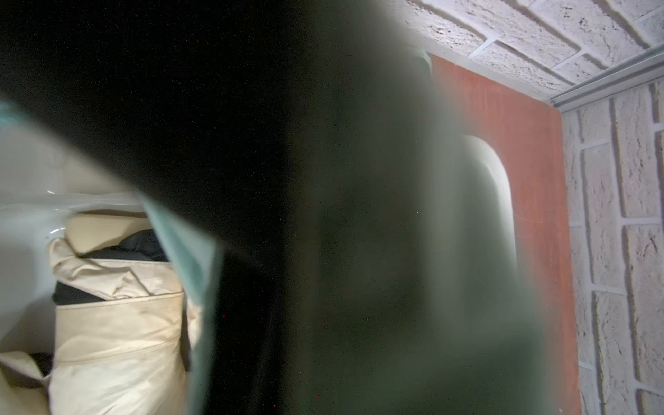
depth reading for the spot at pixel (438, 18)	32.4 cm
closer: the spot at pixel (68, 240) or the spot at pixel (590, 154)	The spot at pixel (68, 240)
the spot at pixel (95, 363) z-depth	12.8 cm
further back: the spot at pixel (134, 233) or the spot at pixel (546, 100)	The spot at pixel (546, 100)
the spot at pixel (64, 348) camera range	12.6 cm
